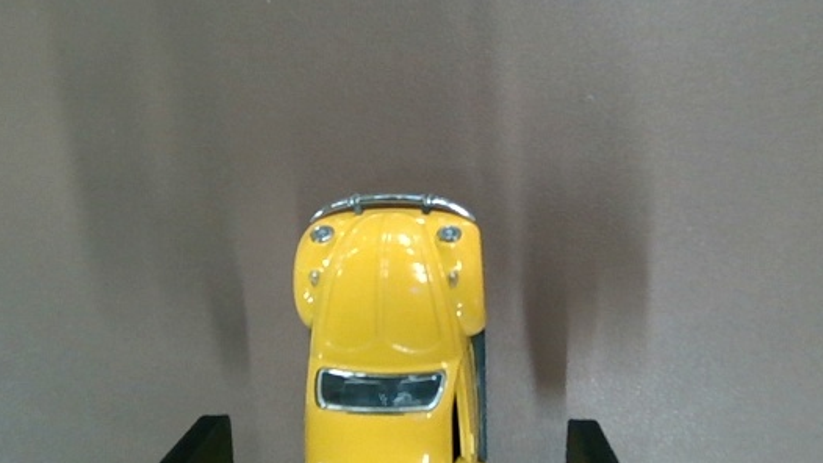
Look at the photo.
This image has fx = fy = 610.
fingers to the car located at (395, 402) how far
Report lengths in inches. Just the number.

1.3

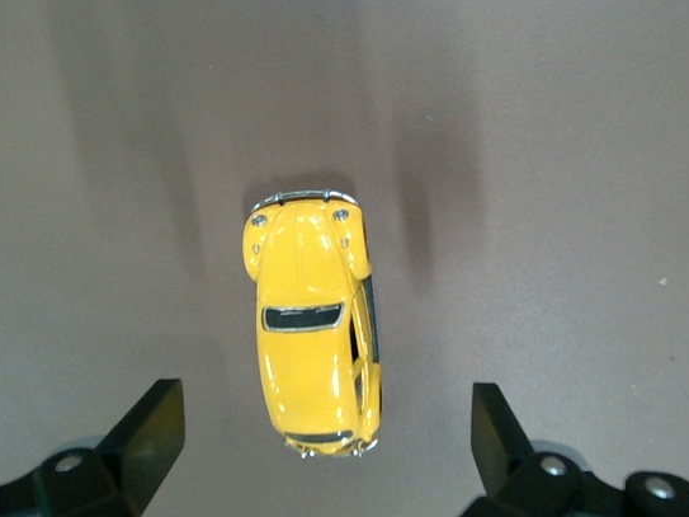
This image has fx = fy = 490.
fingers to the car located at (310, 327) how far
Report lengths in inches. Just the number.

0.9

